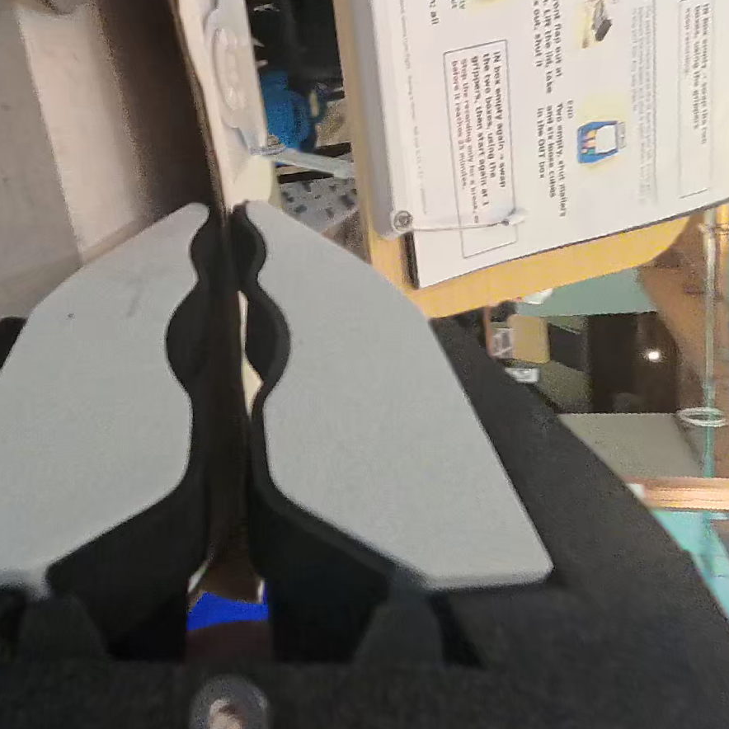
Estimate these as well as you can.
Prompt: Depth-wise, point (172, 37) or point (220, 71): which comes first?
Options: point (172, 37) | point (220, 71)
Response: point (172, 37)

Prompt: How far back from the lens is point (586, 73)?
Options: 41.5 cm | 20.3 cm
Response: 41.5 cm

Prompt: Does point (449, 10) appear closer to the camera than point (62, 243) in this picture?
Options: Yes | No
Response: No

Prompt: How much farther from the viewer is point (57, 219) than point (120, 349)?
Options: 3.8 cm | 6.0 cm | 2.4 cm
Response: 2.4 cm

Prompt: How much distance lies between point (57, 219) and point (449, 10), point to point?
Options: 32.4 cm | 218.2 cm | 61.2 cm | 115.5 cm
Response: 32.4 cm

